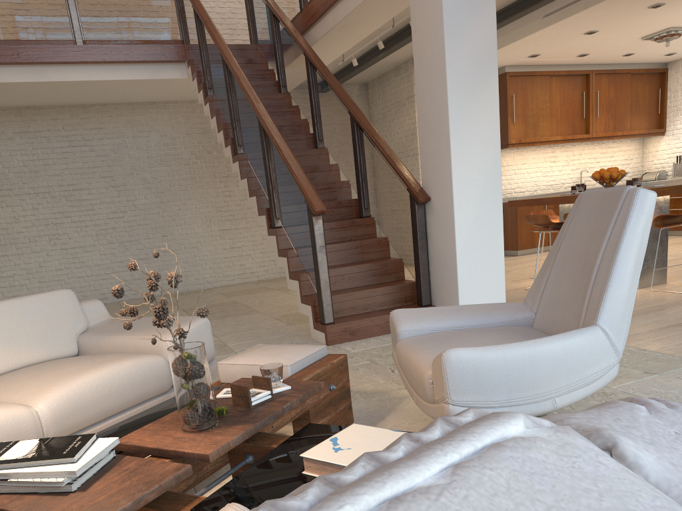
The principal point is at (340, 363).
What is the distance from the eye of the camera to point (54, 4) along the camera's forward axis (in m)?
6.80

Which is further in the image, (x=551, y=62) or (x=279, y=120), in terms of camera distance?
(x=551, y=62)

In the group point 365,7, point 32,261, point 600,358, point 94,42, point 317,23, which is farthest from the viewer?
point 32,261

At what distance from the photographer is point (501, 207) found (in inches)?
178

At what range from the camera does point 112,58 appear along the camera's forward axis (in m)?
7.06

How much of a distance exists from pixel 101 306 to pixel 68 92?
542cm

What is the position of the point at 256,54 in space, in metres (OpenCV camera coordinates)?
(-1.12, -4.09, 7.66)

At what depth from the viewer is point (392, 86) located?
9.13 meters

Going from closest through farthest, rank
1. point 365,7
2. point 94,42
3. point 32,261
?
point 365,7 < point 94,42 < point 32,261

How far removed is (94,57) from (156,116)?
69.6 inches

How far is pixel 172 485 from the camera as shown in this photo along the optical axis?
1.56 m

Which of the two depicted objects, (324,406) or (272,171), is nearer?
(324,406)

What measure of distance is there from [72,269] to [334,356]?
23.9ft

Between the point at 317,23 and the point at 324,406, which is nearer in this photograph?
the point at 324,406

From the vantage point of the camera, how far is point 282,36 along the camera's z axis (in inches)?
265

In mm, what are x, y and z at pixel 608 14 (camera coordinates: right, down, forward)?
(3005, -3929, 6525)

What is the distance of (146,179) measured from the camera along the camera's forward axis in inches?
349

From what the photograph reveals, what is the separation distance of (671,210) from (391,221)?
6789 millimetres

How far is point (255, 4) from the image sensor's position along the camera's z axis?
290 inches

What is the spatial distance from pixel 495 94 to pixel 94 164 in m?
6.46

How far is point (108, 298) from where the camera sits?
8986 millimetres

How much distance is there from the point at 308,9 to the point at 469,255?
3.89 metres

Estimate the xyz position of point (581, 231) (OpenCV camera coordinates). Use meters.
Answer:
(1.01, -0.56, 2.44)
